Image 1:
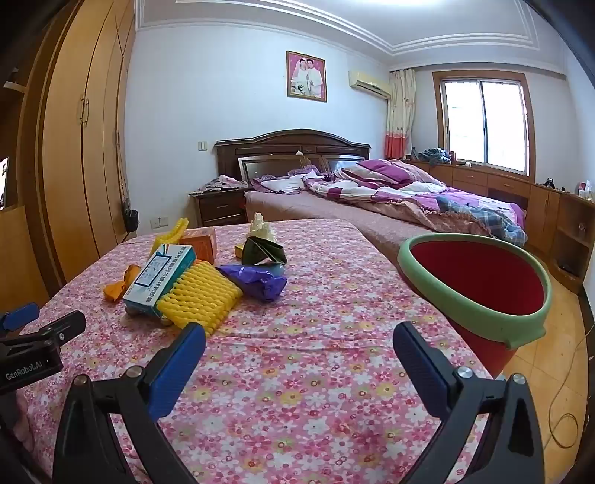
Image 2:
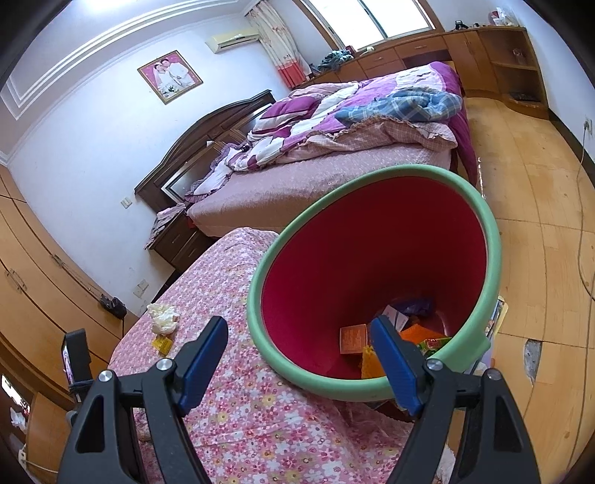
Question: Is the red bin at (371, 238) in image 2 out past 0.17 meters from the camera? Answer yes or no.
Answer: yes

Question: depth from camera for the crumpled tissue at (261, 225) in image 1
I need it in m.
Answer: around 0.349 meters

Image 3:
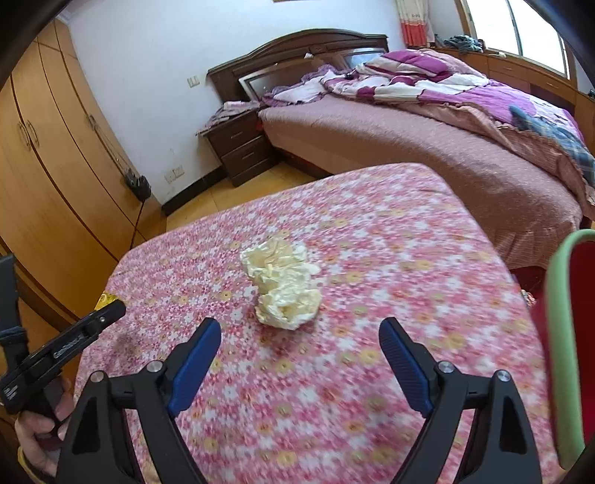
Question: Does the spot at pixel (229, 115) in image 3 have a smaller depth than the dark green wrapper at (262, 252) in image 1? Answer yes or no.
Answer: no

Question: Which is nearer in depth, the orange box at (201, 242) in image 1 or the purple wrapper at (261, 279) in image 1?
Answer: the purple wrapper

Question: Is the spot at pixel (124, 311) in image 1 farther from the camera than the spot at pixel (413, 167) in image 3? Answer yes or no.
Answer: no

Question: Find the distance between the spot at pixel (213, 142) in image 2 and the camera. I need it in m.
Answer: around 2.070 meters

